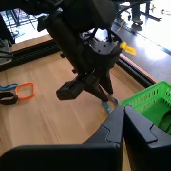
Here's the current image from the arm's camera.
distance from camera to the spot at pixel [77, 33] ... 28.8 cm
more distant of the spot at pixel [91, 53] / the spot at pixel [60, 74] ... the spot at pixel [60, 74]
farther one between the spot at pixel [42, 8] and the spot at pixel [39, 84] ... the spot at pixel [39, 84]
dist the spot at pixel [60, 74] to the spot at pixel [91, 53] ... 21.0 cm
